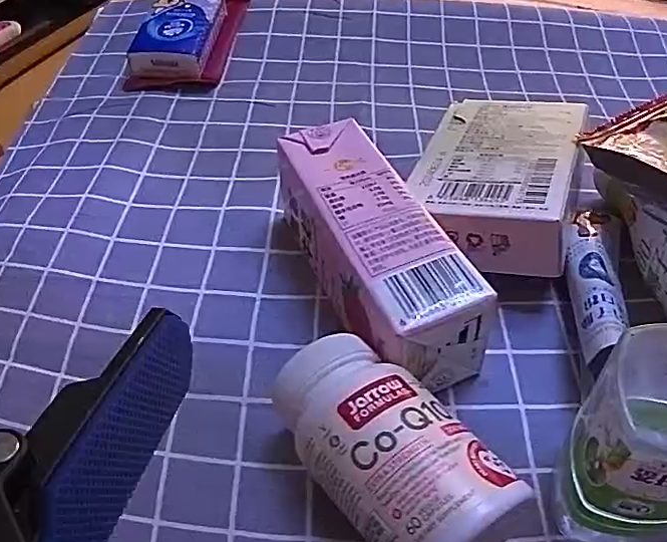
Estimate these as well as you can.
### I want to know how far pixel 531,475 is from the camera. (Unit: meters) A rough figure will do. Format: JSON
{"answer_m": 0.20}

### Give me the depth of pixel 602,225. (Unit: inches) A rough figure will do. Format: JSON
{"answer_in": 10}

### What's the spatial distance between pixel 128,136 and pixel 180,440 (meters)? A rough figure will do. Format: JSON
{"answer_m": 0.20}

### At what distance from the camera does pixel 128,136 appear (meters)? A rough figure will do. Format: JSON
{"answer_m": 0.35}

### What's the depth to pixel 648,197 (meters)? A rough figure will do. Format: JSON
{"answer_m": 0.23}

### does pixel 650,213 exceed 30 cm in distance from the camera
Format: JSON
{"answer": false}

